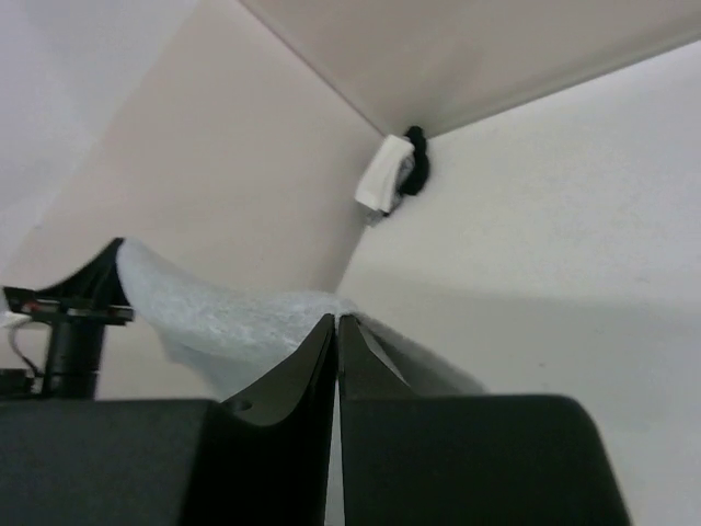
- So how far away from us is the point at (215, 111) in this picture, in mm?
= 885
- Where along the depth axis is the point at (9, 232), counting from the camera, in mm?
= 685
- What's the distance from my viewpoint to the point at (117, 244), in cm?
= 50
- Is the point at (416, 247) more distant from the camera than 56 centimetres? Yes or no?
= Yes.
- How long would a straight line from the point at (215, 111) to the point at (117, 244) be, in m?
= 0.49
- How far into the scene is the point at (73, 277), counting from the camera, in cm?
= 49
